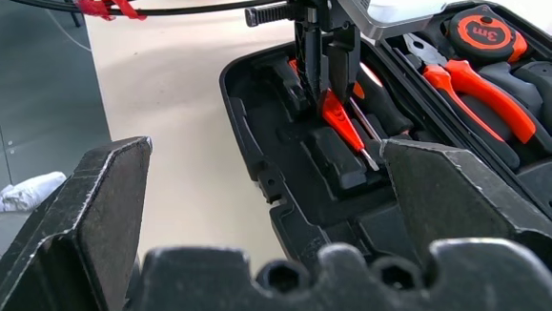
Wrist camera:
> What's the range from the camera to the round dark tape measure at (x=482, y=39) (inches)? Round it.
Roughly 12 in
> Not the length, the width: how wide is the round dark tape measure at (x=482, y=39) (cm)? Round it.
Roughly 6 cm
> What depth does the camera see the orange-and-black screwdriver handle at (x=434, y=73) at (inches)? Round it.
Roughly 11 in
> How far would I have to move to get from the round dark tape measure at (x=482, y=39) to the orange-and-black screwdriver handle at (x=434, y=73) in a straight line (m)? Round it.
Roughly 0.07 m
